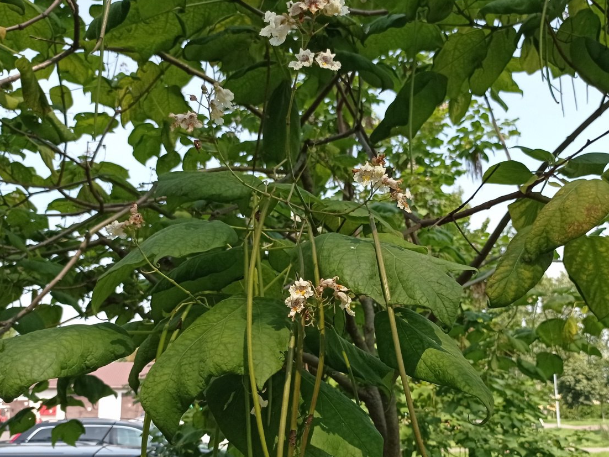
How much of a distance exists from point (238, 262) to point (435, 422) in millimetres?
4895

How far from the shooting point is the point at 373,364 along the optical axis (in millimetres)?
898

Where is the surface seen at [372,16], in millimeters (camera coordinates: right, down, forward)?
(150, -465, 1506)

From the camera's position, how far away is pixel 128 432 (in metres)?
12.4

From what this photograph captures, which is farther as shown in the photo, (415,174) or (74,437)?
(415,174)

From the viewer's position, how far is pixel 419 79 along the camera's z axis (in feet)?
3.89

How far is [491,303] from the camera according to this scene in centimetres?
82

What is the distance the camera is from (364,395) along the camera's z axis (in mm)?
1589

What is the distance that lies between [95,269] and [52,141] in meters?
1.14

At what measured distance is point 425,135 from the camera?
549cm

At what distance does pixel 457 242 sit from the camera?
5.90m

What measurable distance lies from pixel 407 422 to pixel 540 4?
5.80 meters

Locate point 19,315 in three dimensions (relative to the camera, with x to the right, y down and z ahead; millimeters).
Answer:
(-617, 191, 1498)

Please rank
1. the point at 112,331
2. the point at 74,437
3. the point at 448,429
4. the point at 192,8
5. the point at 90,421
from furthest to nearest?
the point at 90,421
the point at 448,429
the point at 74,437
the point at 192,8
the point at 112,331

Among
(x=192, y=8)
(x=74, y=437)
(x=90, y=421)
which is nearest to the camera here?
(x=192, y=8)

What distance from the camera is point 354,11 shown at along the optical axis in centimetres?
136

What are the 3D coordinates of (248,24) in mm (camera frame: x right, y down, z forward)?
(-108, -402, 1366)

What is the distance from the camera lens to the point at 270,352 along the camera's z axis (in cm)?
65

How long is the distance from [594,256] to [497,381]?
4.78m

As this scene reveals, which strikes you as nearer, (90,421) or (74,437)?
(74,437)

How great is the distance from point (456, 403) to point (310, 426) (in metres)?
5.05

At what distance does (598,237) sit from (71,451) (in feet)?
13.0

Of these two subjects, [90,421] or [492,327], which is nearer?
[492,327]
